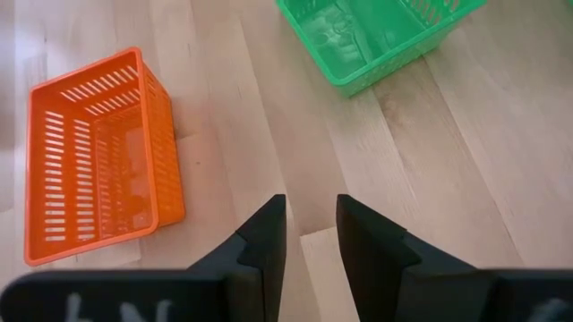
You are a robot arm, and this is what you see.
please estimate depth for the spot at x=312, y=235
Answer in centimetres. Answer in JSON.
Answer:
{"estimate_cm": 22}
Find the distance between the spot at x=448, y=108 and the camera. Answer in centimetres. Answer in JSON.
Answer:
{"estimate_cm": 22}
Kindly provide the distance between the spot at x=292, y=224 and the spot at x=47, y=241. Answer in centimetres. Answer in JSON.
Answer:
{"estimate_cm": 19}
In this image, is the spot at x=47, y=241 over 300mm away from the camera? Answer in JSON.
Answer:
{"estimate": false}
